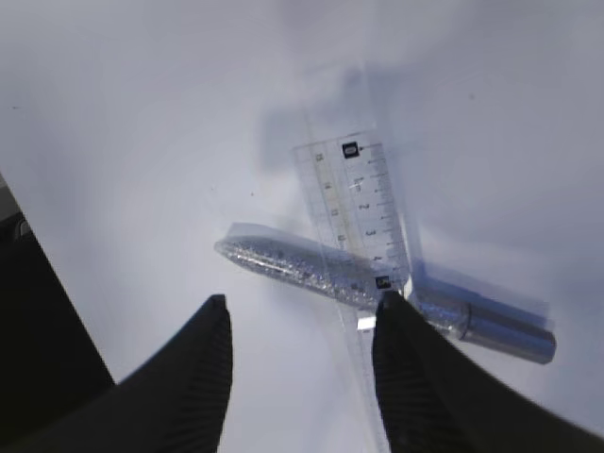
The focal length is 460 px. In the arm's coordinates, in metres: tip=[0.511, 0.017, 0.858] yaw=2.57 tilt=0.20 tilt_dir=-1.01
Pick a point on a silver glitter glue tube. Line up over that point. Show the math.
Silver glitter glue tube: pixel (311, 266)
Spot straight below the gripper: (326, 219)
Gap right in the picture ≈ -0.006 m
Gap up in the picture ≈ -0.019 m
Picture right, in the arm's axes = (cos(yaw), sin(yaw)) = (cos(2.57), sin(2.57)) = (-0.841, 0.541)
Picture up, in the arm's axes = (-sin(yaw), cos(yaw)) = (-0.541, -0.841)
Move = gap right × picture right + gap up × picture up = -0.006 × (-0.841, 0.541) + (-0.019) × (-0.541, -0.841) = (0.015, 0.013) m
Target = tip + move = (0.511, 0.017) + (0.015, 0.013) = (0.526, 0.030) m
Distance to move = √(0.015² + 0.013²) = 0.01985 m
Lined up to begin with (within 0.02 m)? 0.01985 < 0.02, so yes
